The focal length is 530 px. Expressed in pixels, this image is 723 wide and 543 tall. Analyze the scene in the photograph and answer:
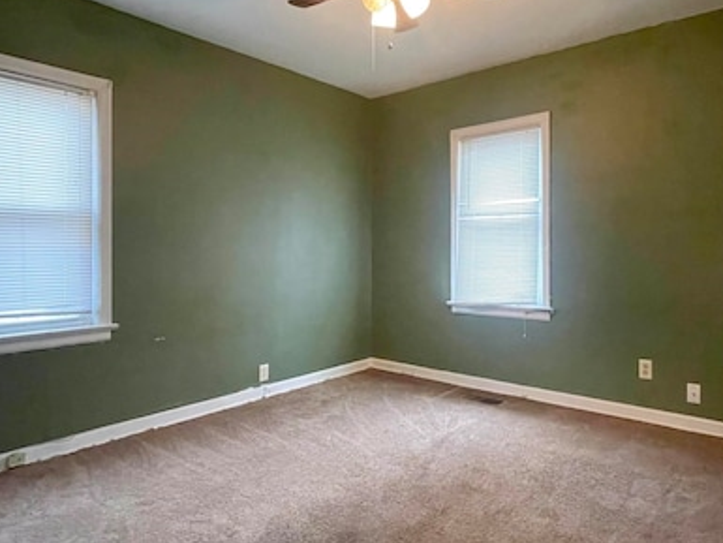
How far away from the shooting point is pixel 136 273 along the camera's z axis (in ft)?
11.5

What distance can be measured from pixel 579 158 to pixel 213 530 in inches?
122

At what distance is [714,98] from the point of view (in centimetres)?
296

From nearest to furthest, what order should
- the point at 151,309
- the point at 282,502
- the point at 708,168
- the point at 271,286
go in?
the point at 282,502 → the point at 708,168 → the point at 151,309 → the point at 271,286

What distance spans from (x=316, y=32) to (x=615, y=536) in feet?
10.8

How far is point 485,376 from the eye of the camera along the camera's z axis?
166 inches

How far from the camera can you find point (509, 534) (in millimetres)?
2158

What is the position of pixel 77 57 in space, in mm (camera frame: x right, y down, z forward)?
(-1606, -1241, 3201)

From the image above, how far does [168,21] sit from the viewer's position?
11.4 feet

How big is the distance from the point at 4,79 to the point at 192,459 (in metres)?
2.24

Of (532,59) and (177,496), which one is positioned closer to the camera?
(177,496)

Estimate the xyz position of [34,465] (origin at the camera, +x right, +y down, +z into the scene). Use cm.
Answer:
(-170, 102, 309)

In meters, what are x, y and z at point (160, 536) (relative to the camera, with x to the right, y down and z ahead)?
(-0.79, 1.06, 2.30)

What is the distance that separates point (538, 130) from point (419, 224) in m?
1.32

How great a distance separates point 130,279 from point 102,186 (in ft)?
1.91

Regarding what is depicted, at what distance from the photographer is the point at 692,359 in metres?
3.12

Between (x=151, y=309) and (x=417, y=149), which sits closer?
(x=151, y=309)

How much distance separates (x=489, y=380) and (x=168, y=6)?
3413 mm

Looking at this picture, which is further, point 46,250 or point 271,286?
point 271,286

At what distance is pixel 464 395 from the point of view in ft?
13.4

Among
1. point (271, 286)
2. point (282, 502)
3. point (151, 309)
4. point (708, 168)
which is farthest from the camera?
point (271, 286)

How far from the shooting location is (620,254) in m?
3.41

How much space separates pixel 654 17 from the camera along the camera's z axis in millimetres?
3064
